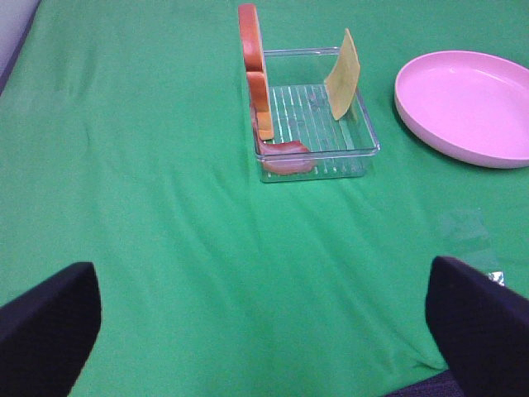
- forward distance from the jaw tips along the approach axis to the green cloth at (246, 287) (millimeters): 218
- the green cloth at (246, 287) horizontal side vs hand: left
